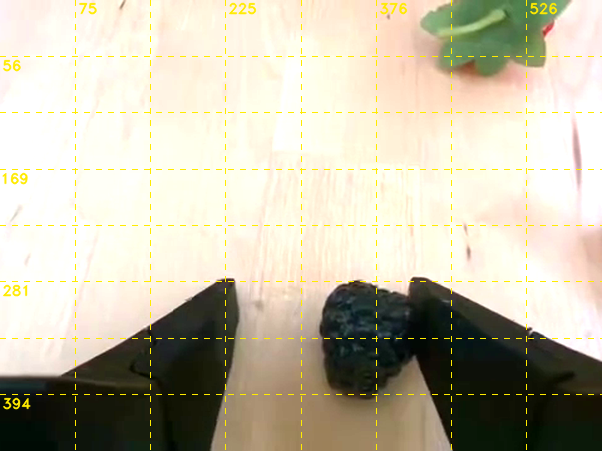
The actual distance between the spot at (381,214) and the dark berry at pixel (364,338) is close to 0.04 m.
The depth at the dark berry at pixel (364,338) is 0.08 m.
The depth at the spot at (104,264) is 0.10 m.
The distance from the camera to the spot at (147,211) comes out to 0.11 m.
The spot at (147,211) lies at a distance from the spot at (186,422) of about 0.06 m.
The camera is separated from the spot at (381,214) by 0.11 m.
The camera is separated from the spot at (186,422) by 0.07 m.
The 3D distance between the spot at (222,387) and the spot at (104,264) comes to 0.04 m.
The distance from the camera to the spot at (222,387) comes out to 0.09 m.
